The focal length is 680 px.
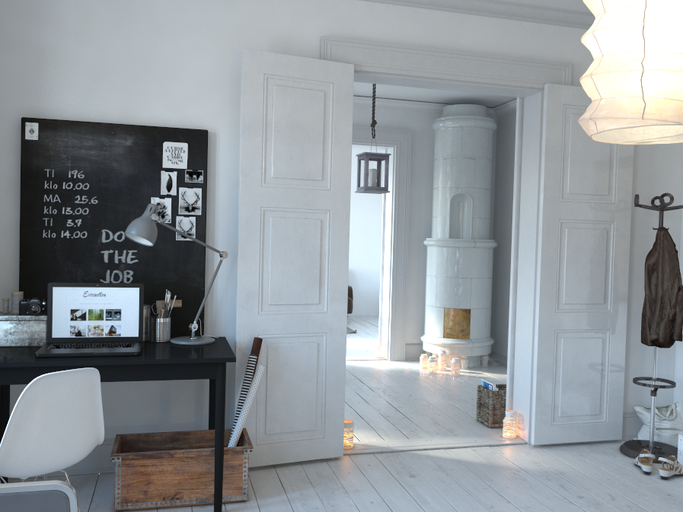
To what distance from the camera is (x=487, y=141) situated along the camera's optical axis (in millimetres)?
6972

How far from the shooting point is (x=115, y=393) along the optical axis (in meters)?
3.78

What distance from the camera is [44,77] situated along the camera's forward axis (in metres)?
3.63

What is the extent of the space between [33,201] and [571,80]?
334 centimetres

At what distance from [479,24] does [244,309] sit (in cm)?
229

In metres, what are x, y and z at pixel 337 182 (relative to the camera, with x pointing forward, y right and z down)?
(3.95, -0.02, -0.43)

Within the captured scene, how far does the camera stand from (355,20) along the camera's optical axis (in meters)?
4.03

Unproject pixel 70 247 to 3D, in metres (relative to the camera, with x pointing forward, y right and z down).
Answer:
(3.64, -1.44, -0.04)

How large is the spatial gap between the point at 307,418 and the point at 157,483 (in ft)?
3.18

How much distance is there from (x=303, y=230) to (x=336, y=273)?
33cm

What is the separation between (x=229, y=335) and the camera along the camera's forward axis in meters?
3.92

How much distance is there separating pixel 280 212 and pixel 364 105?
3.66m

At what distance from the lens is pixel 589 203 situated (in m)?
4.37

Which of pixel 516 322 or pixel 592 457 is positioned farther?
pixel 516 322

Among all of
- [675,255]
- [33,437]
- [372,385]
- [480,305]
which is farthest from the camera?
[480,305]

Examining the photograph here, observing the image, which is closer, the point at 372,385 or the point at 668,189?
the point at 668,189

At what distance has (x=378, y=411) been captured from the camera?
204 inches

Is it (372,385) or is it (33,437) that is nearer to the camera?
(33,437)

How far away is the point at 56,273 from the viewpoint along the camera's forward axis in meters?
3.63

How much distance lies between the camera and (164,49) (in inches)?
149

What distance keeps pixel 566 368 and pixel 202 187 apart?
8.46ft

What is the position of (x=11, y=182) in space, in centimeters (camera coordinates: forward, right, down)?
(361, -174, -39)

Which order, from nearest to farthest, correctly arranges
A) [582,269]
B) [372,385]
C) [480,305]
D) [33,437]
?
1. [33,437]
2. [582,269]
3. [372,385]
4. [480,305]
